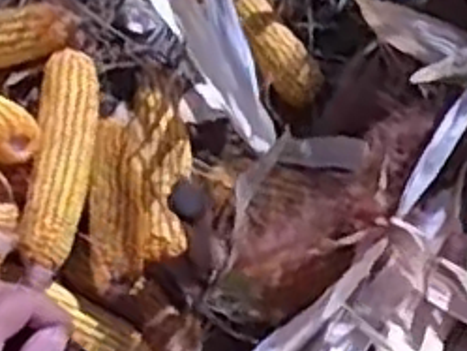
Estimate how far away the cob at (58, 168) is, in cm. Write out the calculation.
Endpoints: (76, 49), (40, 287)
Actual size ≈ 20.7 cm
Apparent size = √((76 - 40)² + (287 - 49)²) = 241 px
Focal length ≈ 1060 px
Depth = focal length · actual size / apparent size = 1060 · 20.7 / 241 = 91.0 cm
